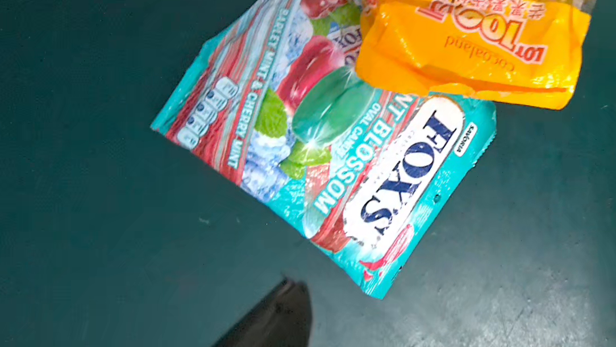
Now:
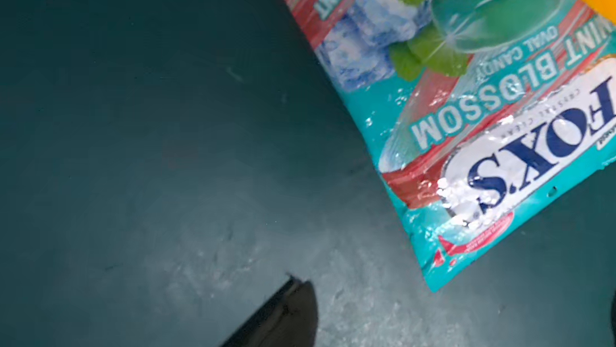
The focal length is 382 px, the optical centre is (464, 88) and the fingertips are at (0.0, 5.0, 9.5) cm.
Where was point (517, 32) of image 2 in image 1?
[353, 118]
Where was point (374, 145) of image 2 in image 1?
[297, 224]
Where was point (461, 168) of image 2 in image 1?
[355, 214]
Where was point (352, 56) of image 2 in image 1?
[260, 180]
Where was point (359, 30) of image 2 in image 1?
[258, 164]
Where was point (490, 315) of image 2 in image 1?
[432, 297]
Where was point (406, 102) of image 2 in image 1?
[304, 191]
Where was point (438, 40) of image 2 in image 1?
[305, 147]
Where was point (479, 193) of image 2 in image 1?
[374, 224]
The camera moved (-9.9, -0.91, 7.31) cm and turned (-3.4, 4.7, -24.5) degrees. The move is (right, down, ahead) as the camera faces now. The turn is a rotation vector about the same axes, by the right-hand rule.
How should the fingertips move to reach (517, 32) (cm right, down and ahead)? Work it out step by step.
In image 1: (353, 118)
Lens distortion: small
With the camera's turn undone = (353, 118) rotated by (3.4, -4.7, 24.5) degrees = (321, 40)
Parallax in x = 321 - 517 = -196 px
Pixels from centre = 321 - 464 = -143 px
Depth = (focal length · move right - pixels from centre · move ahead) / parallax = (382 · (-9.9) - (-143) · 7.31) / (-196) = (-3781.8 - (-1045.33)) / (-196) = -2736.47 / (-196) = 14.0 cm
Right of the camera = (x - centre x) · depth / focal length = (517 - 464) · 14.0 / 382 = 1.9 cm
Down from the camera = (y - centre y) · depth / focal length = (32 - 88) · 14.0 / 382 = -2.1 cm
From the fingertips = (right, down, depth) - fingertips = (1.9, -2.1, 14.0) - (0.0, 5.0, 9.5) = (1.9, -7.1, 4.5) cm
Would closing now pinch that exact spot? no
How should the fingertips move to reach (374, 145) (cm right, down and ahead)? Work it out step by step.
In image 1: (297, 224)
Lens distortion: small
With the camera's turn undone = (297, 224) rotated by (3.4, -4.7, 24.5) degrees = (223, 115)
Parallax in x = 223 - 374 = -151 px
Pixels from centre = 223 - 464 = -241 px
Depth = (focal length · move right - pixels from centre · move ahead) / parallax = (382 · (-9.9) - (-241) · 7.31) / (-151) = (-3781.8 - (-1761.71)) / (-151) = -2020.09 / (-151) = 13.4 cm
Right of the camera = (x - centre x) · depth / focal length = (374 - 464) · 13.4 / 382 = -3.2 cm
Down from the camera = (y - centre y) · depth / focal length = (145 - 88) · 13.4 / 382 = 2.0 cm
From the fingertips = (right, down, depth) - fingertips = (-3.2, 2.0, 13.4) - (0.0, 5.0, 9.5) = (-3.2, -3.0, 3.9) cm
Would closing now pinch that exact spot? no
